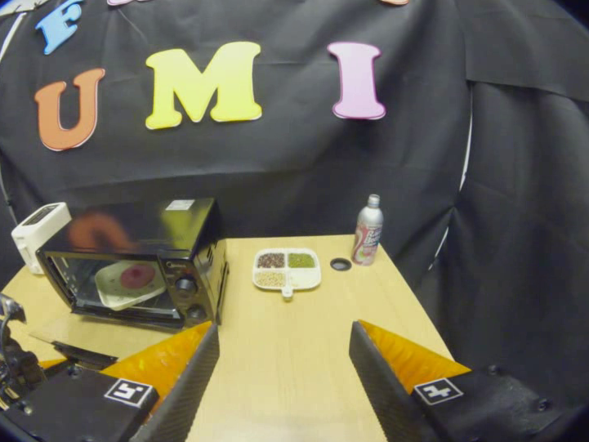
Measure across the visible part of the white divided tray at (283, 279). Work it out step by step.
True size ≈ 15.5 cm
Edges: (252, 273), (320, 273)
Apparent size = 320 − 252 = 68 px
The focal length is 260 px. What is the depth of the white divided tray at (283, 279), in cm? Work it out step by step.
Distance from the camera = focal length × true size ÷ apparent size = 260 × 15.5 ÷ 68 = 59.3 cm
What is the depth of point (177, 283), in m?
0.363
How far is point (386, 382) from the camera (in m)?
0.079
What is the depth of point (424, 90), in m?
0.624
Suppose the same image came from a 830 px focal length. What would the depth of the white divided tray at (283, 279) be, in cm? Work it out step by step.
Distance from the camera = focal length × true size ÷ apparent size = 830 × 15.5 ÷ 68 = 189.2 cm
